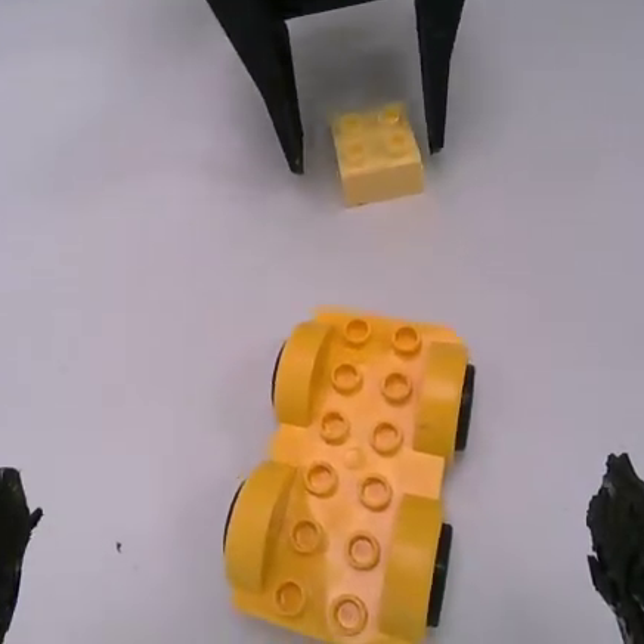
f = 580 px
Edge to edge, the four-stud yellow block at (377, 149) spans 3.1 cm.
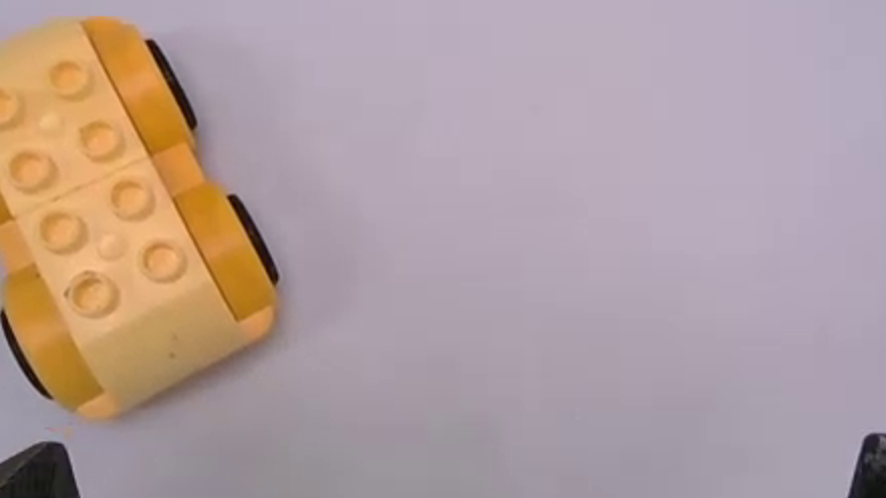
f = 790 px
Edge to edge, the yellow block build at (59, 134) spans 5.0 cm.
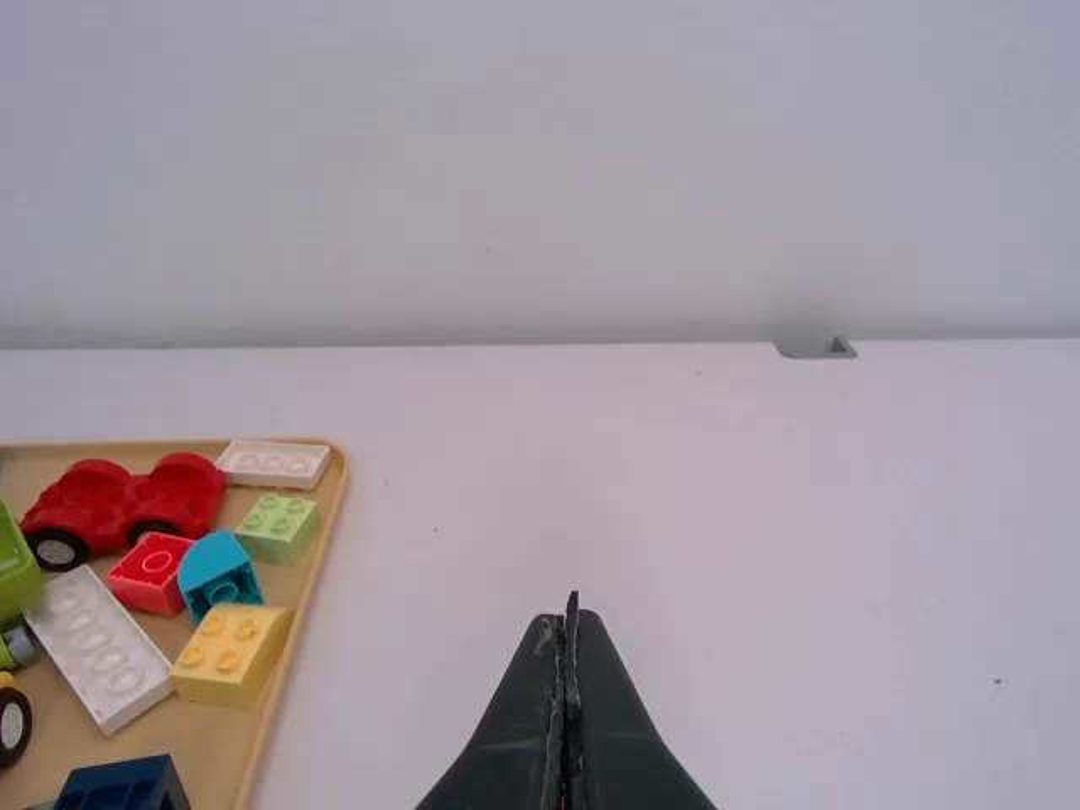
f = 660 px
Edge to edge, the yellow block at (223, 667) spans 3.7 cm.
